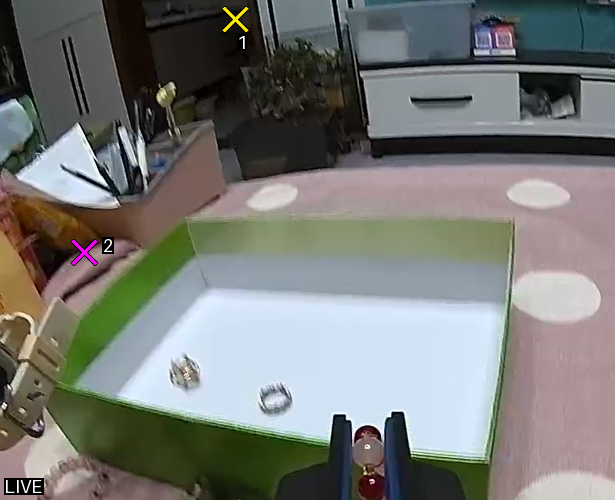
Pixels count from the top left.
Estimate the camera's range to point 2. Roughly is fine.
55 cm.
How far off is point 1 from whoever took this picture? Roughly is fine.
383 cm.
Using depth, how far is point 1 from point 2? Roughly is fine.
382 cm.
